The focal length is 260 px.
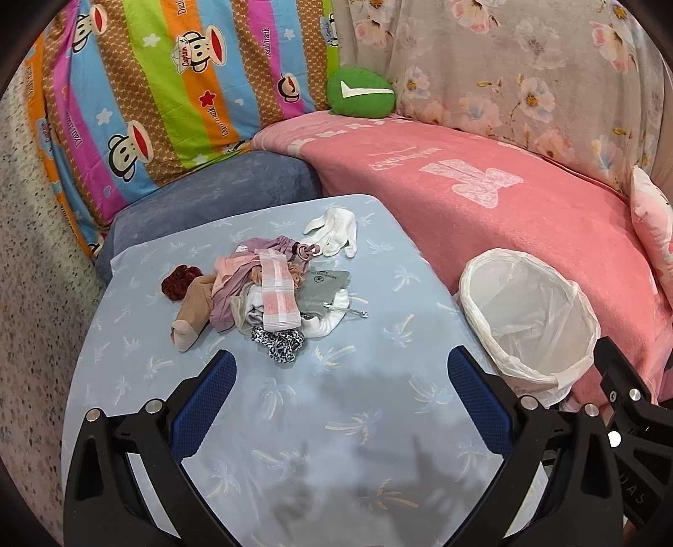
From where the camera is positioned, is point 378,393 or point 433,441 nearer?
point 433,441

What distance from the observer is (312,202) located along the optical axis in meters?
0.571

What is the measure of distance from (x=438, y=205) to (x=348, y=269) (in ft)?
0.805

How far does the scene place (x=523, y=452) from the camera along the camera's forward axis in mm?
43

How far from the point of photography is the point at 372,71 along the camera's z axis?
1039mm

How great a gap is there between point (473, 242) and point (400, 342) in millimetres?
284

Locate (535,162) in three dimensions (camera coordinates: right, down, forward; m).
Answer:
(0.674, -0.393, 0.654)

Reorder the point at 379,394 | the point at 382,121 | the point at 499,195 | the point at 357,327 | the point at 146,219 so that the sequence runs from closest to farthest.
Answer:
1. the point at 379,394
2. the point at 357,327
3. the point at 499,195
4. the point at 146,219
5. the point at 382,121

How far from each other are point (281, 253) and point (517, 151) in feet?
3.093

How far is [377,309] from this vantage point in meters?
0.337

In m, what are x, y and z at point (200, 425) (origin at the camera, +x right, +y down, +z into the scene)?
(-0.051, 0.054, 0.071)

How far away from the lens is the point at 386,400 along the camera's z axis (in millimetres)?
247

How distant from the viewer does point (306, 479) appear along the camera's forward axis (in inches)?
7.38

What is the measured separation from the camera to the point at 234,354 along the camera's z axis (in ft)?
0.967

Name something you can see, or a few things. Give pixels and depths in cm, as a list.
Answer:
- light blue table [336,420]: 23.3 cm
- striped monkey-print quilt [168,84]: 56.2 cm
- green cushion [361,94]: 103.9 cm
- blue-grey seat [210,197]: 67.9 cm
- white glove [334,230]: 44.1 cm

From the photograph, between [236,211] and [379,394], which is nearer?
[379,394]

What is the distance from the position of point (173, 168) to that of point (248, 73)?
1.598ft

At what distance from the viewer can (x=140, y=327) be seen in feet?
1.074
